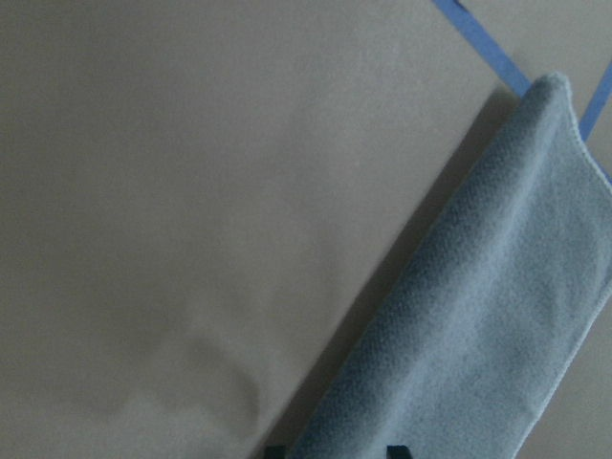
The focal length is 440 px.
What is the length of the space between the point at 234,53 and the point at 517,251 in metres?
0.155

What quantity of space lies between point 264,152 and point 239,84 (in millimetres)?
25

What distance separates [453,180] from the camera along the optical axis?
0.640 ft

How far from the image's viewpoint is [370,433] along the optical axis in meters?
0.177

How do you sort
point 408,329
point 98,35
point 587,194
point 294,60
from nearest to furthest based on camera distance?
point 98,35 < point 294,60 < point 408,329 < point 587,194

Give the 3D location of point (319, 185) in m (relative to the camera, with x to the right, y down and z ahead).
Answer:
(0.005, -0.018, 0.170)

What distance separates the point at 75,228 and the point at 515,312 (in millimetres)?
195

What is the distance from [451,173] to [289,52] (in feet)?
0.287

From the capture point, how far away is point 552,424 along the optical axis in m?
0.242

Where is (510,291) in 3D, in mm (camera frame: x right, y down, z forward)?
(98, 29, 212)

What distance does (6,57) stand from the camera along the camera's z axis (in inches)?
5.00

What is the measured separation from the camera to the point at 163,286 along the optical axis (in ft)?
0.499

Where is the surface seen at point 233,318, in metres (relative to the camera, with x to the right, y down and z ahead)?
(-0.027, 0.032, 0.164)

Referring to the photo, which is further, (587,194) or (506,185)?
(587,194)

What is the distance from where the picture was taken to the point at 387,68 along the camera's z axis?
0.176m

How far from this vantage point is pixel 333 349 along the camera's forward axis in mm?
181

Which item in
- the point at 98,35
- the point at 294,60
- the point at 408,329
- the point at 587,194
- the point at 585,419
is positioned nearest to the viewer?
the point at 98,35

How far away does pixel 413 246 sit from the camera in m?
0.191

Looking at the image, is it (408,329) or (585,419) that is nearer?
(408,329)

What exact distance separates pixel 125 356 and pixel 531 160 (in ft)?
0.592

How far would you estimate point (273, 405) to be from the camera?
0.174 m

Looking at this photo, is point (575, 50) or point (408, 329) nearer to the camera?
point (408, 329)

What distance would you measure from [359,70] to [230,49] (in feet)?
0.164
